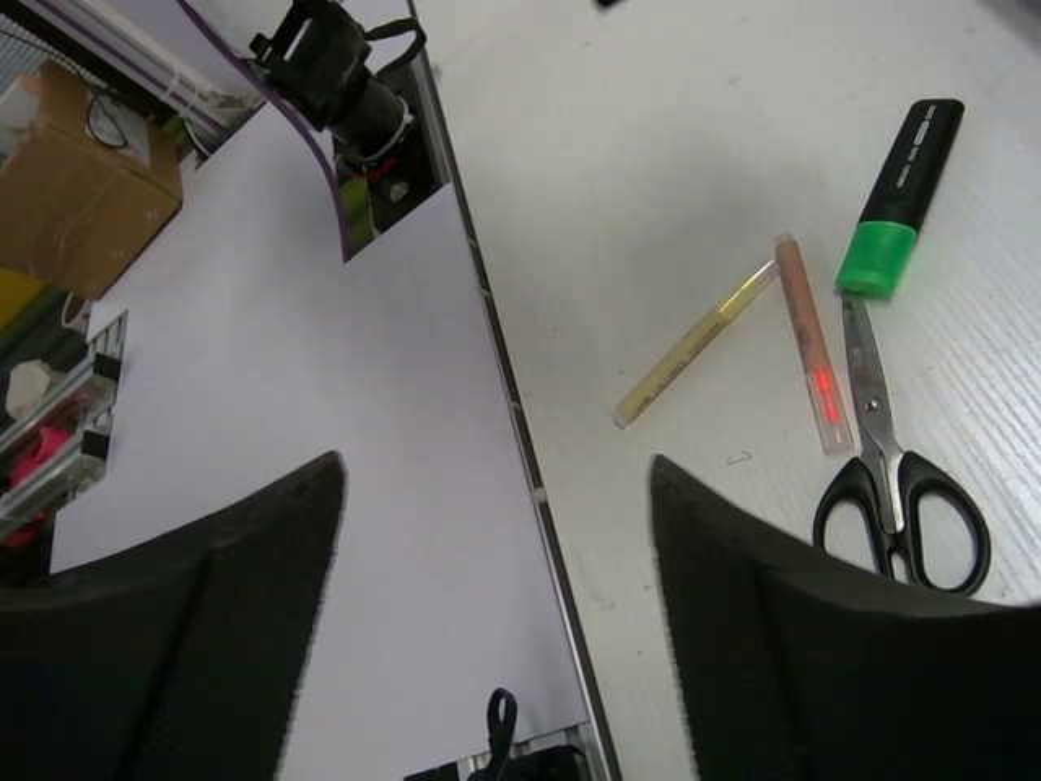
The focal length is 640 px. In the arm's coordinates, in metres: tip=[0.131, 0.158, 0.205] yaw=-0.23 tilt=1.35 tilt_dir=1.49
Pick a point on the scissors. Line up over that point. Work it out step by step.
Scissors: pixel (900, 488)
Where the gripper would land: (728, 581)
Gap right in the image ≈ 0.079 m
Gap up in the image ≈ 0.032 m
Image right, in the arm's axes = (cos(yaw), sin(yaw)) = (cos(-0.23), sin(-0.23)) = (0.974, -0.228)
Image up, in the arm's axes = (-sin(yaw), cos(yaw)) = (0.228, 0.974)
Move = gap right × image right + gap up × image up = 0.079 × (0.974, -0.228) + 0.032 × (0.228, 0.974) = (0.084, 0.013) m
Goal = tip + move = (0.131, 0.158) + (0.084, 0.013) = (0.215, 0.171) m
Distance to move = √(0.084² + 0.013²) = 0.085 m
Lined up to begin with (within 0.02 m)? 0.085 ≥ 0.02, so no
